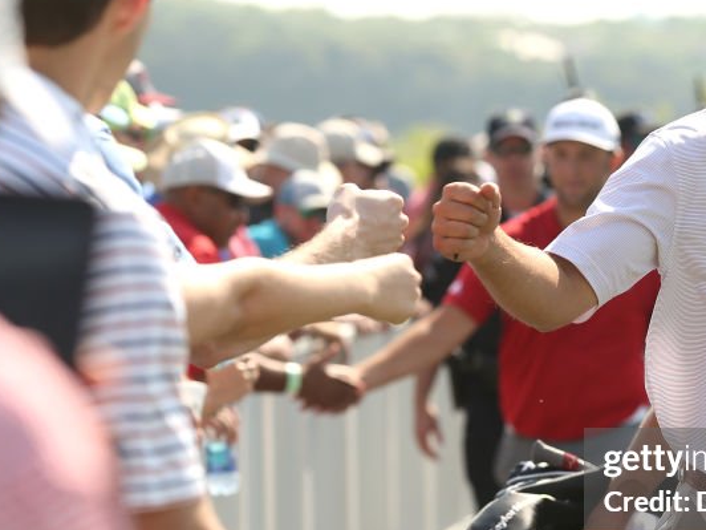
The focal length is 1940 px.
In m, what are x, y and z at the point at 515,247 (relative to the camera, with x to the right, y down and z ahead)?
(0.34, -0.04, 4.10)

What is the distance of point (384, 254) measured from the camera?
3326mm

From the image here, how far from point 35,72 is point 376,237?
0.96 m

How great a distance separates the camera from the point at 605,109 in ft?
27.9

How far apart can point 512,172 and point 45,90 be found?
318 inches

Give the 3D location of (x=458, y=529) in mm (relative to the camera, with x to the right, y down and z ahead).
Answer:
(663, 1663, 12137)

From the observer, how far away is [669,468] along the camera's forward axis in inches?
179

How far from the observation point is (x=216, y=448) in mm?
6793

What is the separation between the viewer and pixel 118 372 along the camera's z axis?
6.43ft

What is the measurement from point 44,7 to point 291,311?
58cm

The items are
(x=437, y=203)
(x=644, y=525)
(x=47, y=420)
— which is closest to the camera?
(x=47, y=420)

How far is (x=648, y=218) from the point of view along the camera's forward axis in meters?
4.35

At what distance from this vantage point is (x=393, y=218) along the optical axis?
3308mm

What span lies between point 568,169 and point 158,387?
5.83 meters

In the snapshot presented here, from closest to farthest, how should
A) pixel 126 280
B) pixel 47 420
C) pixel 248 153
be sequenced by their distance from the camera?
1. pixel 47 420
2. pixel 126 280
3. pixel 248 153

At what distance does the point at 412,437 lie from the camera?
1111 cm

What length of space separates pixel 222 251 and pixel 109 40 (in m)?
5.17

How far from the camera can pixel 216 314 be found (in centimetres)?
267

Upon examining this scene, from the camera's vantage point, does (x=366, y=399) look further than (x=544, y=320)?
Yes

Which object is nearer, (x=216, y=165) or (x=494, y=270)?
(x=494, y=270)

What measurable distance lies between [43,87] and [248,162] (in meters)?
6.77

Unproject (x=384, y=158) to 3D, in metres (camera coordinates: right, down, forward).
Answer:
(0.23, -0.76, 13.97)

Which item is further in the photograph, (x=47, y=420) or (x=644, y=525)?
(x=644, y=525)
